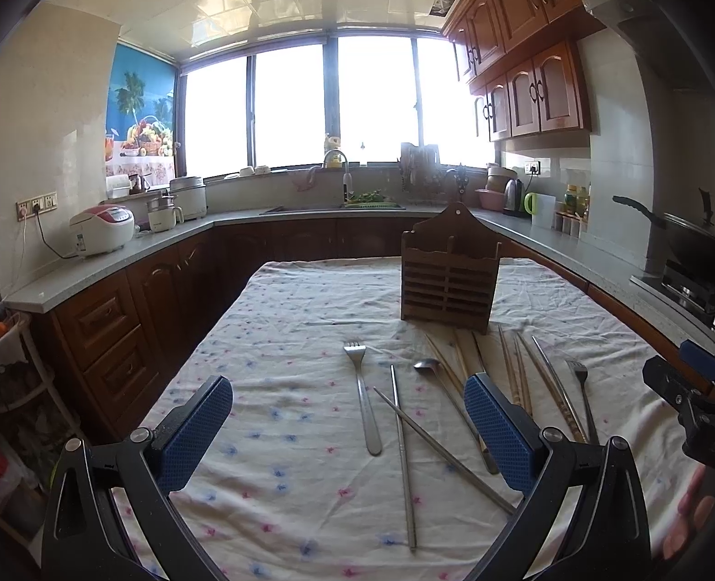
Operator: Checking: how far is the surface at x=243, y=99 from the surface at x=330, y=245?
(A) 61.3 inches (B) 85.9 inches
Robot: (A) 61.3 inches
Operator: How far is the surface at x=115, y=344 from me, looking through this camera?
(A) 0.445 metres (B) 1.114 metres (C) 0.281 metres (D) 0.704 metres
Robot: (D) 0.704 metres
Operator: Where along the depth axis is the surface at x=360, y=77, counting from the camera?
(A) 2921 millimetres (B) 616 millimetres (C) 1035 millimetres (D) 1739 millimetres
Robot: (D) 1739 millimetres
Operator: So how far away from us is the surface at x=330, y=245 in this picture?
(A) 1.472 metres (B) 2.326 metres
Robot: (A) 1.472 metres
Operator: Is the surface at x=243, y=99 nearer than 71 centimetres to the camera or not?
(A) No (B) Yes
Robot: (A) No
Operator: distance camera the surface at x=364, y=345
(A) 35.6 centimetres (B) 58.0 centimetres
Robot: (A) 35.6 centimetres
